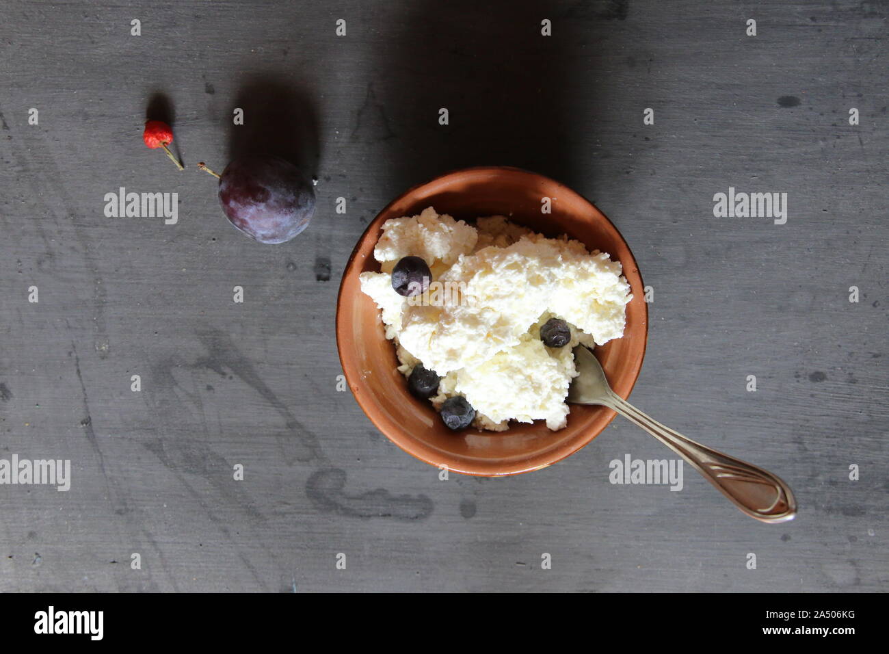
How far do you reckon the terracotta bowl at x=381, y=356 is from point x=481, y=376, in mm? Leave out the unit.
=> 50
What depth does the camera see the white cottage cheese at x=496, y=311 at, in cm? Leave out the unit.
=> 30.6
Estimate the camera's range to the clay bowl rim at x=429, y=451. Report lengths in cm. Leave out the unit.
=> 33.3
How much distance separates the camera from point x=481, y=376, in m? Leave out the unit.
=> 0.316
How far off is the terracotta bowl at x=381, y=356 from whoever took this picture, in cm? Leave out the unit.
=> 34.3
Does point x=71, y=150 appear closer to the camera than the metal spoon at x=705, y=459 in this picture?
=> No.
